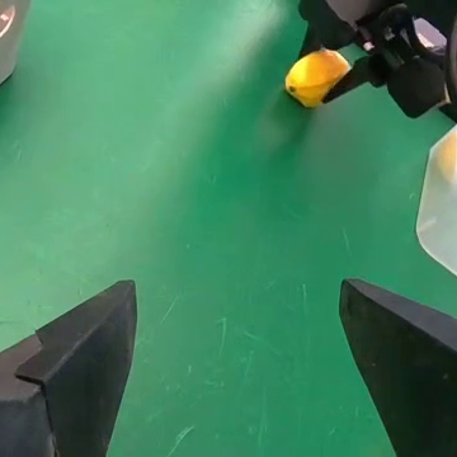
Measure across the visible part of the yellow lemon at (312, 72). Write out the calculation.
Real size ≈ 4.0 cm
Edges: (298, 61), (331, 87)
Size in the image = √((331 − 298)² + (87 − 61)²) = 42 px
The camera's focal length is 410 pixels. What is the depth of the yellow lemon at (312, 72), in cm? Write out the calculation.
Distance from the camera = focal length × real size ÷ size in the image = 410 × 4.0 ÷ 42 = 39.0 cm
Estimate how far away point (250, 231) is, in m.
0.312
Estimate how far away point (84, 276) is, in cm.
24.1
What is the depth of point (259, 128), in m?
0.372
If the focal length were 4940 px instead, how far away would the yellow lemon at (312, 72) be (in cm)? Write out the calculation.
Distance from the camera = focal length × real size ÷ size in the image = 4940 × 4.0 ÷ 42 = 470.5 cm
